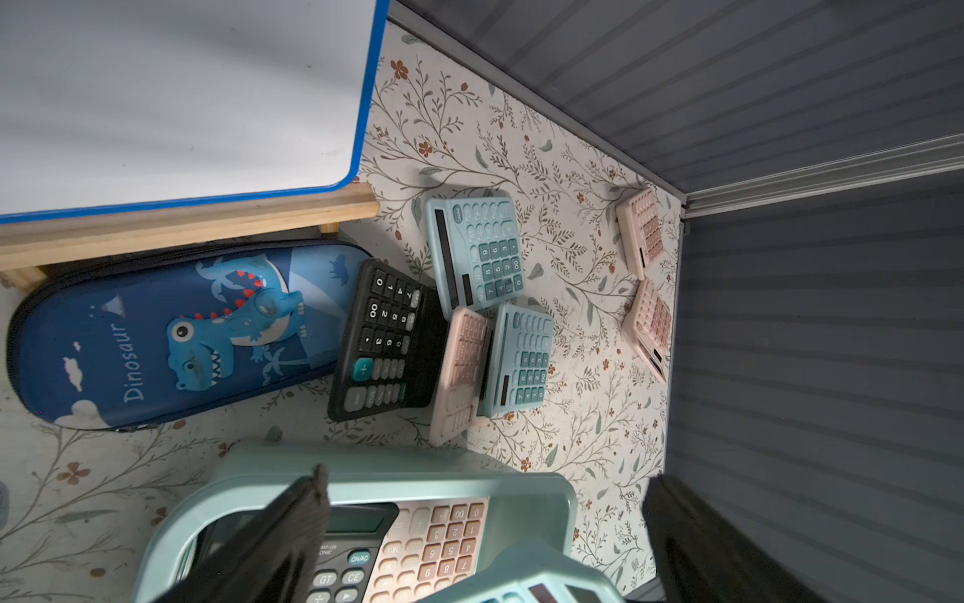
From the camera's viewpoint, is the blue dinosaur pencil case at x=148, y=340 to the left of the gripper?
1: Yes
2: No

1

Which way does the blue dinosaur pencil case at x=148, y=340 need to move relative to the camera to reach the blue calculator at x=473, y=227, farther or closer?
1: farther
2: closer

1

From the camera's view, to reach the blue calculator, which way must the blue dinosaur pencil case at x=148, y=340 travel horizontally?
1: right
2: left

1

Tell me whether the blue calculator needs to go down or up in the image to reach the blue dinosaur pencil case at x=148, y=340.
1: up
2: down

2

